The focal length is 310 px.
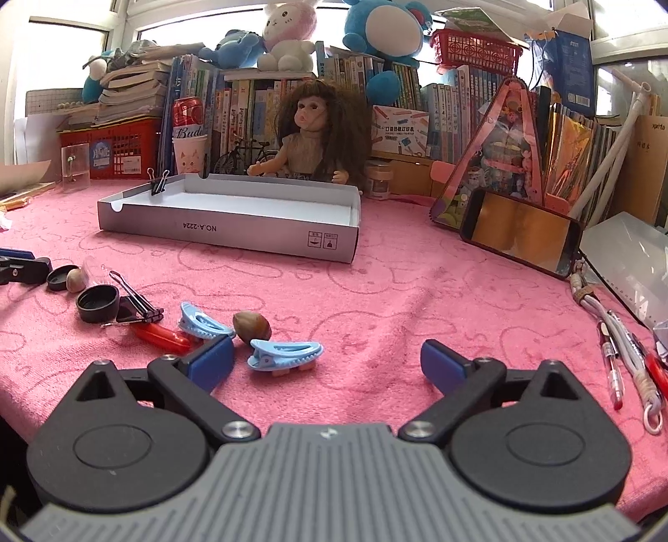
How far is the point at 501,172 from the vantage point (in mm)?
389

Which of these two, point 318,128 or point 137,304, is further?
point 318,128

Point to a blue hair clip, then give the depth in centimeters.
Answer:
(286, 354), 14.8 centimeters

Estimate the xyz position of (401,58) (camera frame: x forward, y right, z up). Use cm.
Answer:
(59.9, 16.7, 48.5)

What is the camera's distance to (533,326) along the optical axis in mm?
213

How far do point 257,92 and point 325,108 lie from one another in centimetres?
22.6

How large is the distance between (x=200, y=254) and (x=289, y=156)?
0.351 m

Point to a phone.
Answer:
[522,233]

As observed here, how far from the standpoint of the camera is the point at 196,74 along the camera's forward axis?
1.868 feet

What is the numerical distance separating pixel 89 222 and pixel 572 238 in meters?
0.634

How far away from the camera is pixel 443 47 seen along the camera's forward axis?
21.19 inches

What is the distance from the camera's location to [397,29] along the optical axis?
21.42 inches

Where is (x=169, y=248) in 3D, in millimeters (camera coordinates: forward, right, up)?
(274, -156, 16)

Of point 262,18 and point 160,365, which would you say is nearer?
point 160,365

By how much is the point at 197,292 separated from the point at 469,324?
0.201 metres

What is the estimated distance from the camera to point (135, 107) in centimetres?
56.1

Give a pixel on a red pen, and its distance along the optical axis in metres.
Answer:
(161, 335), 0.150 metres

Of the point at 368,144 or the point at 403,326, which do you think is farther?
the point at 368,144

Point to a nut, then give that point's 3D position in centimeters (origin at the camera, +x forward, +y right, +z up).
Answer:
[251,326], at (15.8, -4.1, -3.2)

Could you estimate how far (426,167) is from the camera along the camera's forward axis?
1.943ft

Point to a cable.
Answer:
(626, 354)

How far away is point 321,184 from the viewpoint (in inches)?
19.05
